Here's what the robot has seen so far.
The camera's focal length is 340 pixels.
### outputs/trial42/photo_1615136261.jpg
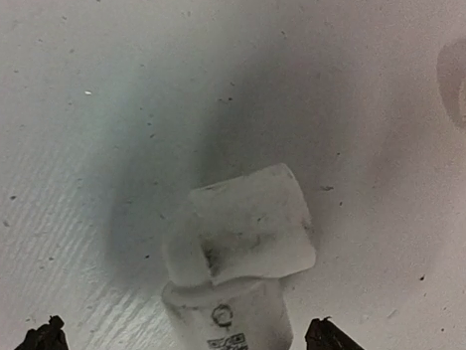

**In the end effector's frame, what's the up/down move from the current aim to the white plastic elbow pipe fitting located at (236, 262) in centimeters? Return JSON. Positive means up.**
{"up_cm": 1.9}

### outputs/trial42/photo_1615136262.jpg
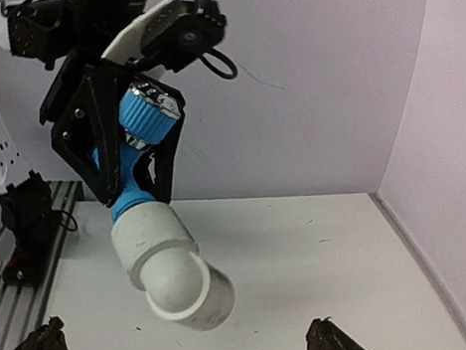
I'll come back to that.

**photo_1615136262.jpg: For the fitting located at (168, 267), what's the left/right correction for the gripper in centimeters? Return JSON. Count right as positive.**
{"right_cm": -0.9}

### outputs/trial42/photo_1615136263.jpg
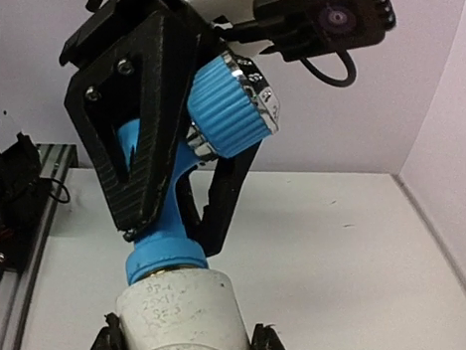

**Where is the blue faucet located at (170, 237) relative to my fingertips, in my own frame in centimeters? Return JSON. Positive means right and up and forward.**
{"right_cm": -0.7, "up_cm": 2.1, "forward_cm": 2.6}

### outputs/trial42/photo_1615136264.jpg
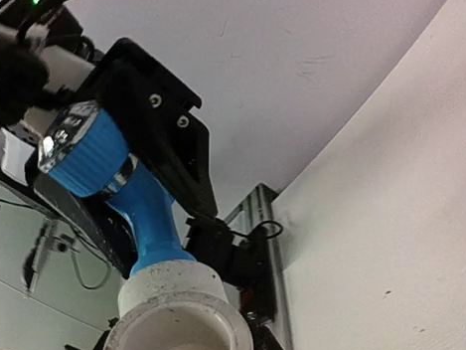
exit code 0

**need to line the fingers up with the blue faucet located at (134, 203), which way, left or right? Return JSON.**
{"answer": "left"}

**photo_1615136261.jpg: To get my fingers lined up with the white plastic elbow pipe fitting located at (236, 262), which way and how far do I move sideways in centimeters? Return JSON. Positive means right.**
{"right_cm": 1.4}

